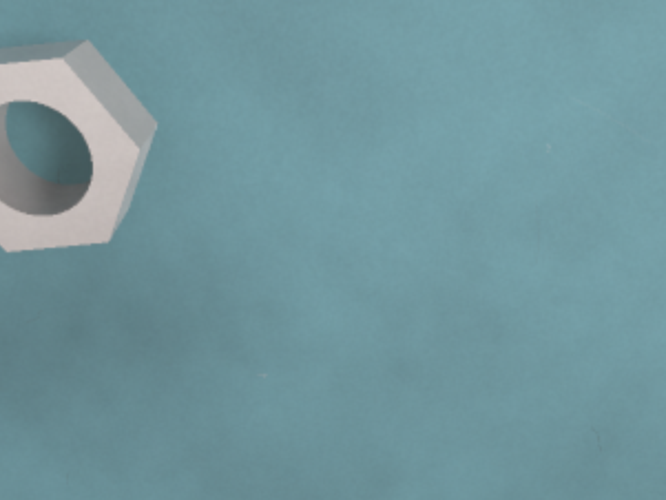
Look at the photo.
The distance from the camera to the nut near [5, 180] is 16.6 cm.
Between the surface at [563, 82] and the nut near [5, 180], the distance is 10.3 cm.
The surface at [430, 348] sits 19.0 cm from the camera.
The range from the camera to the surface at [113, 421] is 19.8 cm.
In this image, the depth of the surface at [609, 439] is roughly 19.8 cm.
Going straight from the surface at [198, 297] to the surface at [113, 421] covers 3.7 cm.
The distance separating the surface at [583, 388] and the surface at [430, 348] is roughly 3.6 cm.
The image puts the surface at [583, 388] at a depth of 19.3 cm.
